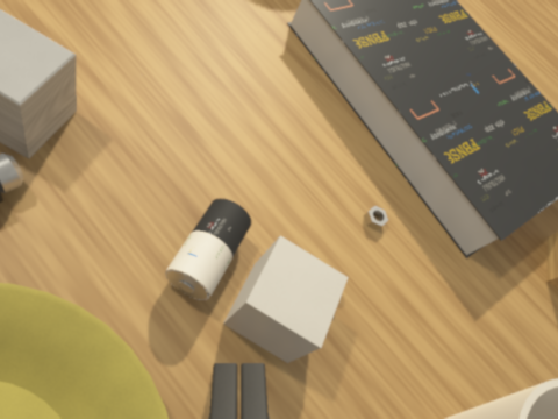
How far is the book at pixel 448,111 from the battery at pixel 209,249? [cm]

21.3

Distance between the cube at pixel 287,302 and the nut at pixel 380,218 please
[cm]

12.0

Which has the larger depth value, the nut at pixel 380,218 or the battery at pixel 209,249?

nut

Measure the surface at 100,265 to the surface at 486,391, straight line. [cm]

23.4

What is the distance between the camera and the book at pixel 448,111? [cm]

34.2

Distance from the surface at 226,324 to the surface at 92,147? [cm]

12.7

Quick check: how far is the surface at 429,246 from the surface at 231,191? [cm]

14.0

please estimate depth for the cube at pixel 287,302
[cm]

21.6

